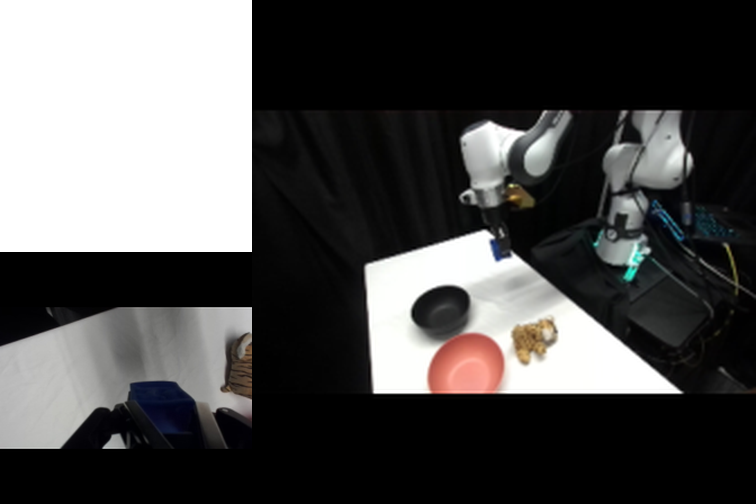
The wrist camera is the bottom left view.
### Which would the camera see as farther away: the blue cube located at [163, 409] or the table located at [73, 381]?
The table is more distant.

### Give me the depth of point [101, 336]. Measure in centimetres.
30.7 centimetres from the camera.

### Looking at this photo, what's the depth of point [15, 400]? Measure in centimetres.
It's 32.9 centimetres away.

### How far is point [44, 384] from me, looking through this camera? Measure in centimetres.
Depth: 32.3 centimetres.

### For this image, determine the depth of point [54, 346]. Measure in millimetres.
The camera is 310 millimetres from point [54, 346].

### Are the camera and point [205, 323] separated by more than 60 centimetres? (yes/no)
No

